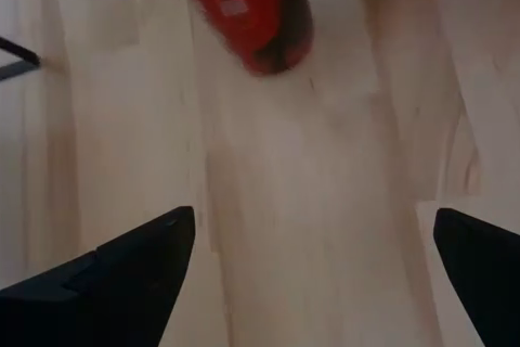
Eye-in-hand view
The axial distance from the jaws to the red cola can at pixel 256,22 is 11.4cm.
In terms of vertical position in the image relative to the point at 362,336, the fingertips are further up.
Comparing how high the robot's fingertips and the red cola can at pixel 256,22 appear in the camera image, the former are lower.
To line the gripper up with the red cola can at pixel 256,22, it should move 2.7cm to the left and 6.3cm up.
